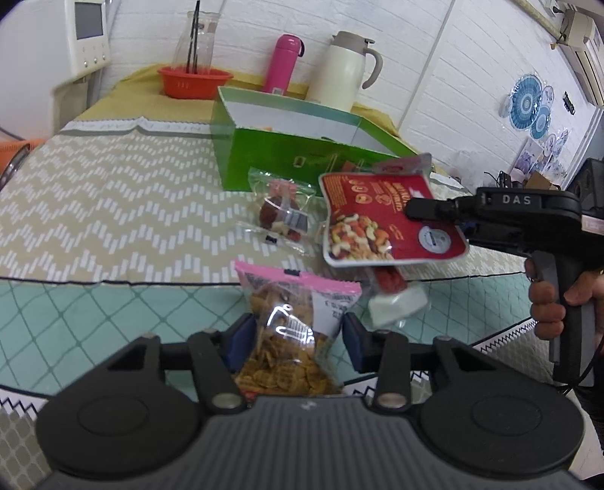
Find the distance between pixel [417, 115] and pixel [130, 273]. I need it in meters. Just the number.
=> 1.010
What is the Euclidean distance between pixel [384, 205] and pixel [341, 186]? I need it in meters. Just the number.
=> 0.037
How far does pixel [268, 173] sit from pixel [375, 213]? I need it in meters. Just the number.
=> 0.122
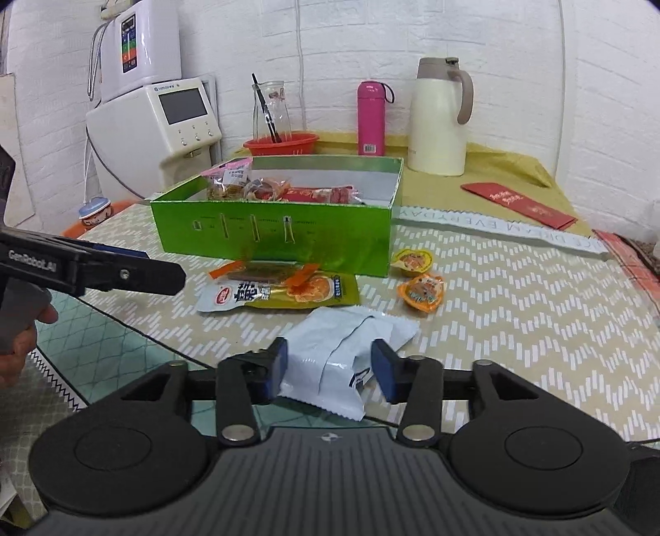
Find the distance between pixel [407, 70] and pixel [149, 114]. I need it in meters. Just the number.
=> 0.664
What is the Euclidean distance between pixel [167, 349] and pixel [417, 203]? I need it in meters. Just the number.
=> 0.395
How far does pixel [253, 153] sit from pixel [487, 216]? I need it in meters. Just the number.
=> 0.536
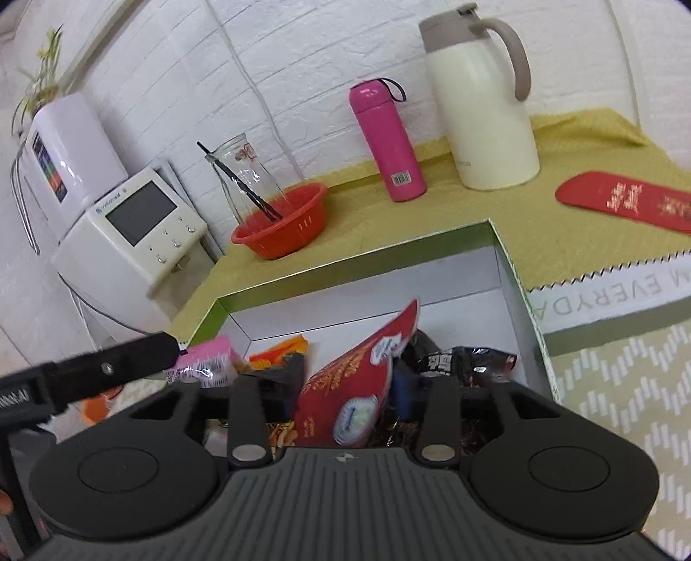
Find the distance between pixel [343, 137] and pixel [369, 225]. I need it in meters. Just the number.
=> 0.187
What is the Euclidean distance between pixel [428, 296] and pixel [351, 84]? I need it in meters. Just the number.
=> 0.403
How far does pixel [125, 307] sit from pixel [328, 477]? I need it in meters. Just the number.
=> 0.798
